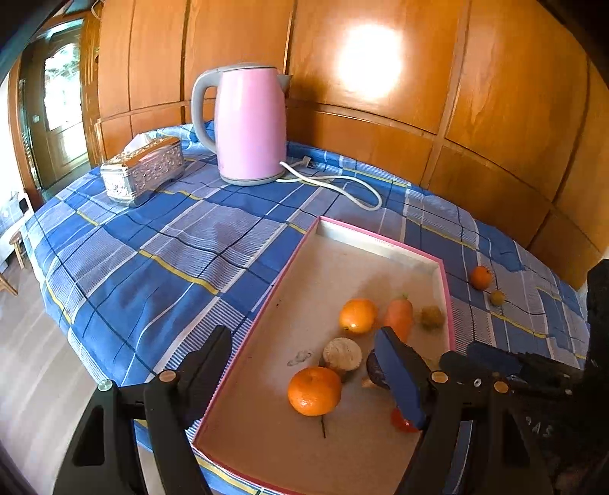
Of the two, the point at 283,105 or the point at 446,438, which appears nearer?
the point at 446,438

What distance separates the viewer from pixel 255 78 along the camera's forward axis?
0.992ft

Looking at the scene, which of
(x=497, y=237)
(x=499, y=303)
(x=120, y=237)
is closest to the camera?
(x=499, y=303)

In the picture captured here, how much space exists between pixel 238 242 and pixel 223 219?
0.066 m

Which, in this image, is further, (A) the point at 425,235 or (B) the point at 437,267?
(A) the point at 425,235

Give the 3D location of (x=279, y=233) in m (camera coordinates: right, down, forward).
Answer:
(-0.032, -0.044, 0.327)

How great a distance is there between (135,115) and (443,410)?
46.12 inches

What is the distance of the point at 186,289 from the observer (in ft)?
0.782

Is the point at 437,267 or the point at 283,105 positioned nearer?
the point at 437,267

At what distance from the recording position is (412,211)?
0.428 metres

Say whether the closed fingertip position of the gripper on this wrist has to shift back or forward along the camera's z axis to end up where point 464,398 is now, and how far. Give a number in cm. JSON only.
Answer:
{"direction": "back", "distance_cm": 7.3}

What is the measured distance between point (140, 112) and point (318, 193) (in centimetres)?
86.6

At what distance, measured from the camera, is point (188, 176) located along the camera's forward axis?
1.510 feet

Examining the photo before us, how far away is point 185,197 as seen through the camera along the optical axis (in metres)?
0.393

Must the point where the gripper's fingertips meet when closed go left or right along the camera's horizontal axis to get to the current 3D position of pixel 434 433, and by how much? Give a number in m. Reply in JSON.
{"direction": "right", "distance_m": 0.037}

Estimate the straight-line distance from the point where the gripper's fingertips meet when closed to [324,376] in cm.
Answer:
5.7

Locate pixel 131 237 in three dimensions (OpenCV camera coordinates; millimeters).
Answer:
(-273, -45, 301)

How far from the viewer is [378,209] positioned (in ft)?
1.360

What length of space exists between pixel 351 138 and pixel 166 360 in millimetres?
558

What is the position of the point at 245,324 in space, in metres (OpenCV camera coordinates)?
(-0.056, 0.059, 0.221)

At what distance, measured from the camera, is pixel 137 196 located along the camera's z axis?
1.178 feet

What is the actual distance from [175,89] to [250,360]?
0.844m

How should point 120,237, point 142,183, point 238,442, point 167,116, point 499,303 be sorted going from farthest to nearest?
point 167,116 > point 142,183 > point 120,237 > point 499,303 > point 238,442

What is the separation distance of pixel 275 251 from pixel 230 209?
13.1 cm

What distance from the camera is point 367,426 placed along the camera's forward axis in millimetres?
156

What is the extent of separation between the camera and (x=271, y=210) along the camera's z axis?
37.2 centimetres

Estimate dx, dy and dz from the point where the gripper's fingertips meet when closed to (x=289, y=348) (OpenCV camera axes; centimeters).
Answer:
(-1.1, 4.1, 7.3)
